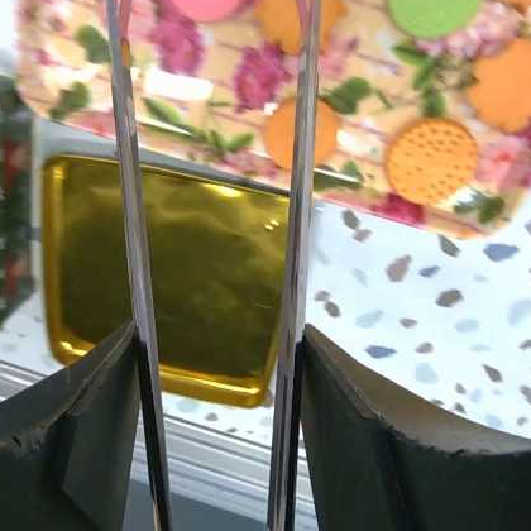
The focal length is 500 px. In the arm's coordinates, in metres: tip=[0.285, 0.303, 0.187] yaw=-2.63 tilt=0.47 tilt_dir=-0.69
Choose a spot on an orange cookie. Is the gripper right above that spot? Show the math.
Orange cookie: at (431, 161)
Where the gripper would land: (271, 190)
Offset right in the picture ≈ 0.087 m
Offset up in the picture ≈ 0.020 m
Picture right, in the arm's axes = (cos(yaw), sin(yaw)) = (cos(-2.63), sin(-2.63)) = (-0.872, -0.490)
Picture up, in the arm's axes = (-sin(yaw), cos(yaw)) = (0.490, -0.872)
Move = offset right × picture right + offset up × picture up = 0.087 × (-0.872, -0.490) + 0.020 × (0.490, -0.872) = (-0.066, -0.060) m
New position = tip + move = (0.285, 0.303) + (-0.066, -0.060) = (0.219, 0.243) m
Distance to move = √((-0.066)² + (-0.060)²) = 0.089 m
Lined up (within 0.02 m)? 0.089 ≥ 0.02, so no
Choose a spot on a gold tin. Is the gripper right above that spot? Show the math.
Gold tin: at (218, 233)
Where the gripper would land: (271, 190)
Offset right in the picture ≈ -0.036 m
Offset up in the picture ≈ -0.035 m
Picture right, in the arm's axes = (cos(yaw), sin(yaw)) = (cos(-2.63), sin(-2.63)) = (-0.872, -0.490)
Picture up, in the arm's axes = (-sin(yaw), cos(yaw)) = (0.490, -0.872)
Move = offset right × picture right + offset up × picture up = -0.036 × (-0.872, -0.490) + (-0.035) × (0.490, -0.872) = (0.014, 0.048) m
New position = tip + move = (0.285, 0.303) + (0.014, 0.048) = (0.299, 0.351) m
Distance to move = √(0.014² + 0.048²) = 0.050 m
Lined up (within 0.02 m)? 0.050 ≥ 0.02, so no
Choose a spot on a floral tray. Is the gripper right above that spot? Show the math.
Floral tray: at (209, 81)
Where the gripper would land: (271, 190)
Offset right in the picture ≈ -0.038 m
Offset up in the picture ≈ 0.059 m
Picture right, in the arm's axes = (cos(yaw), sin(yaw)) = (cos(-2.63), sin(-2.63)) = (-0.872, -0.490)
Picture up, in the arm's axes = (-sin(yaw), cos(yaw)) = (0.490, -0.872)
Move = offset right × picture right + offset up × picture up = -0.038 × (-0.872, -0.490) + 0.059 × (0.490, -0.872) = (0.062, -0.033) m
New position = tip + move = (0.285, 0.303) + (0.062, -0.033) = (0.347, 0.270) m
Distance to move = √(0.062² + (-0.033)²) = 0.070 m
Lined up (within 0.02 m)? 0.070 ≥ 0.02, so no
